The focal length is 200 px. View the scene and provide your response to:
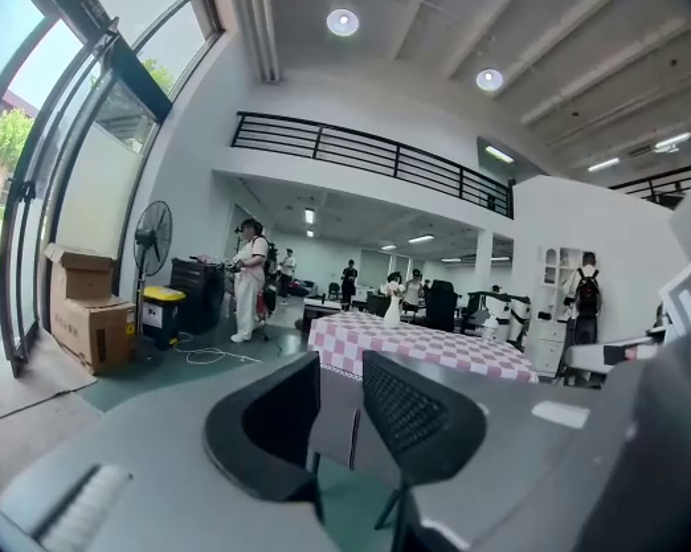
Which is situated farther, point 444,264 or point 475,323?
point 444,264

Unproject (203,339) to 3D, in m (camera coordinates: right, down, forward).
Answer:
(-1.689, 0.792, 2.055)

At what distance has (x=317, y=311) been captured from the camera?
335.0 cm

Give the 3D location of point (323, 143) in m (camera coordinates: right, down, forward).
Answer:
(-0.402, -2.426, 3.181)

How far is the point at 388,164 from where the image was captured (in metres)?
3.400

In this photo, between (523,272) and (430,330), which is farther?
(523,272)

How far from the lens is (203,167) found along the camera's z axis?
2443 mm

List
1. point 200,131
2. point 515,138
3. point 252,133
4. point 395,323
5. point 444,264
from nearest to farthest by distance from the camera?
1. point 395,323
2. point 200,131
3. point 252,133
4. point 515,138
5. point 444,264

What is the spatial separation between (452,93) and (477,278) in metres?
4.458

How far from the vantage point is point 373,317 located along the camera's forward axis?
1545 mm

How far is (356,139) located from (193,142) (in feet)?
9.120

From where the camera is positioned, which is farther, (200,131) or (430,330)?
(200,131)

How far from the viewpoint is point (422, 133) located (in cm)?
347.1

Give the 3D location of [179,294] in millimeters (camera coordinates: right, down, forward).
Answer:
(-1710, 226, 1712)

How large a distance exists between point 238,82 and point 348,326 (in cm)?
448.6

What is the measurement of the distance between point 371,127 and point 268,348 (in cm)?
422.8

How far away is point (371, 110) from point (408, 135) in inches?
36.80

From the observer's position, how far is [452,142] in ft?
11.811

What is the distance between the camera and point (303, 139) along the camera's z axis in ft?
10.244

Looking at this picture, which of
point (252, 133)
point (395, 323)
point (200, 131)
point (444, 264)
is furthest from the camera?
point (444, 264)

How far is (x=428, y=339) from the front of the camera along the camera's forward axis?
1.111m

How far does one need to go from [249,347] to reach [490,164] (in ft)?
21.113

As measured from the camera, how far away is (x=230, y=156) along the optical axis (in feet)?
9.024
